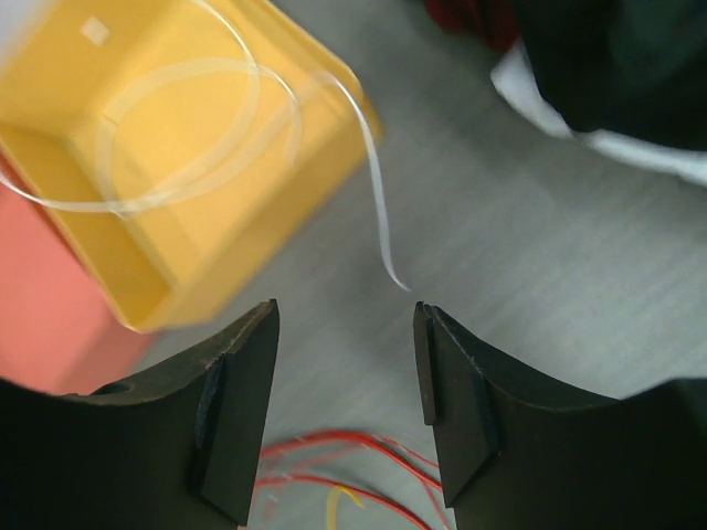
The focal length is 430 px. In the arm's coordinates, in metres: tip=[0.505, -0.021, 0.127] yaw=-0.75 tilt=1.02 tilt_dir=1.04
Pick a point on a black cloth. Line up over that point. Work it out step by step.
Black cloth: pixel (620, 65)
Going straight down, the gripper lands at: (411, 314)
Offset right in the image ≈ 0.085 m
Offset up in the image ≈ 0.072 m
Image right, in the arm's axes = (cos(yaw), sin(yaw)) = (cos(-0.75), sin(-0.75)) = (0.732, -0.682)
Image up, in the arm's axes = (-sin(yaw), cos(yaw)) = (0.682, 0.732)
Move = offset right × image right + offset up × image up = 0.085 × (0.732, -0.682) + 0.072 × (0.682, 0.732) = (0.111, -0.005) m
Target = tip + move = (0.505, -0.021) + (0.111, -0.005) = (0.616, -0.026) m
Distance to move = √(0.111² + (-0.005)²) = 0.111 m
Lined up to begin with (within 0.02 m)? 0.111 ≥ 0.02, so no
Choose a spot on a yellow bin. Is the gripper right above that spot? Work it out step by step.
Yellow bin: pixel (170, 262)
Going straight down, the gripper lands at: (411, 314)
Offset right in the image ≈ -0.167 m
Offset up in the image ≈ 0.034 m
Image right, in the arm's axes = (cos(yaw), sin(yaw)) = (cos(-0.75), sin(-0.75)) = (0.732, -0.682)
Image up, in the arm's axes = (-sin(yaw), cos(yaw)) = (0.682, 0.732)
Move = offset right × image right + offset up × image up = -0.167 × (0.732, -0.682) + 0.034 × (0.682, 0.732) = (-0.099, 0.139) m
Target = tip + move = (0.505, -0.021) + (-0.099, 0.139) = (0.406, 0.118) m
Distance to move = √((-0.099)² + 0.139²) = 0.171 m
Lined up (within 0.02 m)? 0.171 ≥ 0.02, so no
